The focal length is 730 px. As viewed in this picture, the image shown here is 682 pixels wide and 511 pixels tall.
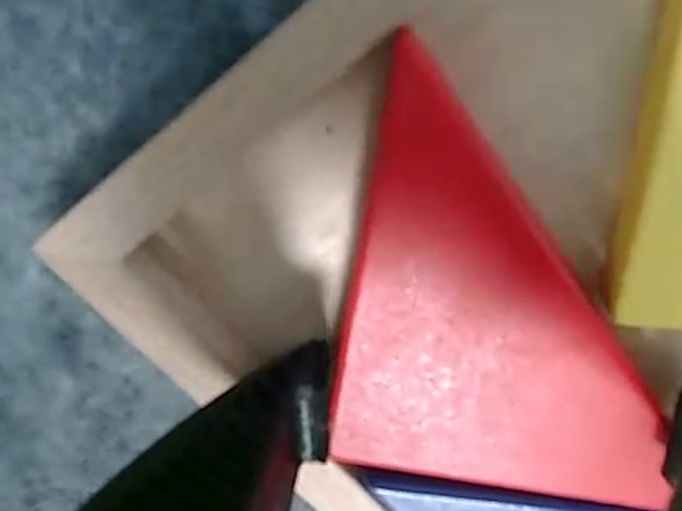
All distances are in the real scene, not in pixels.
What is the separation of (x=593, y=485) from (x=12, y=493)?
0.346 feet

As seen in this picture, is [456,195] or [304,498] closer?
[456,195]

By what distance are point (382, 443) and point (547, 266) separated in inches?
1.58

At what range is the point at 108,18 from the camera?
3.94 inches

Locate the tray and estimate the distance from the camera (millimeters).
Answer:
(183, 255), 112 millimeters

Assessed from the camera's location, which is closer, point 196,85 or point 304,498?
point 196,85

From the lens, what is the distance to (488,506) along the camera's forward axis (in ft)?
0.412

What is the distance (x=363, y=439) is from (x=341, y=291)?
0.98 inches

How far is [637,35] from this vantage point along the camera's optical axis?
9.3 centimetres

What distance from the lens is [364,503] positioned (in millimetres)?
127

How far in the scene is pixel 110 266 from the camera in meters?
0.108

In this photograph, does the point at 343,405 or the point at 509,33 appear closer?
the point at 509,33

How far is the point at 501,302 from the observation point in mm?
108

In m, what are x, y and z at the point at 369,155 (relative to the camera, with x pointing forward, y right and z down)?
(0.104, 0.004, -0.014)

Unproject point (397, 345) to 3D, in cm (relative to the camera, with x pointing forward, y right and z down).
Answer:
(11.2, 0.9, 1.4)

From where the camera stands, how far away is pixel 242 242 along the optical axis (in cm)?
11.1

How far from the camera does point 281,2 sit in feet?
0.319

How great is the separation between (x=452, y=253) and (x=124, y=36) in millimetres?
54
